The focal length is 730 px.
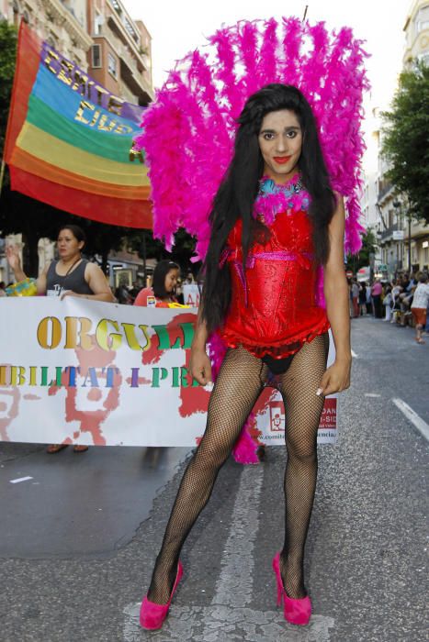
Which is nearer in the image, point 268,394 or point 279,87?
point 279,87

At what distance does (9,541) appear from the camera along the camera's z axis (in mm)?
3535

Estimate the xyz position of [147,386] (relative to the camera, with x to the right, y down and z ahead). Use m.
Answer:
(-0.46, 0.45, 5.04)

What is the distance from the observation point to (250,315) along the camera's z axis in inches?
105

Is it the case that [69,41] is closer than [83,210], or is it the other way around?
[83,210]

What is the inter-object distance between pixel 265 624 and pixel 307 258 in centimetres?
132

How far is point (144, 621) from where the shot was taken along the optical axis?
2561 mm

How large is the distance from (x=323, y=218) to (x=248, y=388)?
0.66m

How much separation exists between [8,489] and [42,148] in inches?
136

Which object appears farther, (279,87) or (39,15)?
(39,15)

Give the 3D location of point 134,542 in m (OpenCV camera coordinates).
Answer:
(-0.38, 1.06, 3.50)

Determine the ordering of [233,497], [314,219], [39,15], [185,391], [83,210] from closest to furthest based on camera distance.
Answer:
[314,219]
[233,497]
[185,391]
[83,210]
[39,15]

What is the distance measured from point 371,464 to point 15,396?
2554 mm

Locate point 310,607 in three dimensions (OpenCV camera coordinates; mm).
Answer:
(344, 1033, 2629)

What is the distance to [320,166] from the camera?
266 cm

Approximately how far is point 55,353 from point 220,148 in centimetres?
193

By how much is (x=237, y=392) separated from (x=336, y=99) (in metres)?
2.23

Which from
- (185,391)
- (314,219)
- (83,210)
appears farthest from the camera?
(83,210)

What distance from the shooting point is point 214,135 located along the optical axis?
4.30m

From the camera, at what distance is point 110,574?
10.1ft

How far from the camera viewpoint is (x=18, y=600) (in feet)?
9.33

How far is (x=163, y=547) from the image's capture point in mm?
2611

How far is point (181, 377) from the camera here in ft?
16.6
